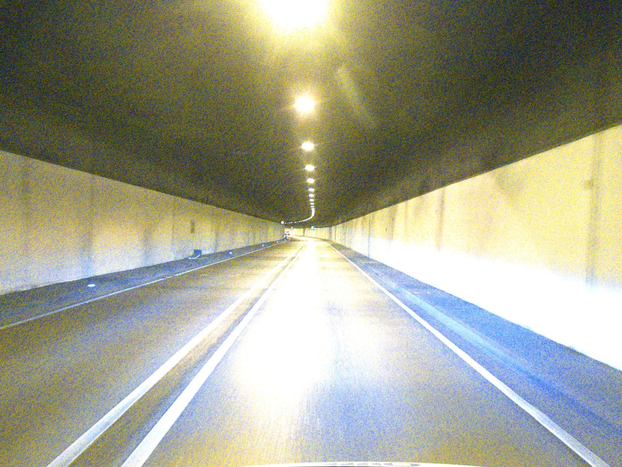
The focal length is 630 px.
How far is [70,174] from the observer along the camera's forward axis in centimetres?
1584

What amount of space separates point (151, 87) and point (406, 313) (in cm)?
814

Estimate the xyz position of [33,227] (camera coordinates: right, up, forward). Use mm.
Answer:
(-6028, 116, 13908)

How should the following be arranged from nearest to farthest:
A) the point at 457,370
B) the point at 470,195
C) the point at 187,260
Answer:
the point at 457,370, the point at 470,195, the point at 187,260

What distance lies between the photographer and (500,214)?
11.6m

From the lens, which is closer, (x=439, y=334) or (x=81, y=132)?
(x=439, y=334)

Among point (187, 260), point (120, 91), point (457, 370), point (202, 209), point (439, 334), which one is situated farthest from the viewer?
point (202, 209)

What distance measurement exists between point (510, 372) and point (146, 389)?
4.08 metres

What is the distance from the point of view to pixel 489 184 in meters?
12.4

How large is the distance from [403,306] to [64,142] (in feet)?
29.1

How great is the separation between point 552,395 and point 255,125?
15.7 metres

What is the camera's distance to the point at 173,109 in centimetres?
1820

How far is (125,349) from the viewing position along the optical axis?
8.50 metres

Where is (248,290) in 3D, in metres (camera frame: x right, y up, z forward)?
(-1.71, -1.51, 17.40)

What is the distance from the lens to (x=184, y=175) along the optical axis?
2904cm

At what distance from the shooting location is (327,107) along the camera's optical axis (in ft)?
53.8

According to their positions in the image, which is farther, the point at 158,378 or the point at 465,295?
the point at 465,295

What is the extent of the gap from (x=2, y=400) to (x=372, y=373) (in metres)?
3.78

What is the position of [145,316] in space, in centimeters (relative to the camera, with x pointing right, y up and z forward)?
(-306, -147, 1175)

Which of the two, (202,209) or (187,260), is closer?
(187,260)

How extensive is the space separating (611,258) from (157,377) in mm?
5286

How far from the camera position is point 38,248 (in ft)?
46.6

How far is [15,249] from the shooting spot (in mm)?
13109
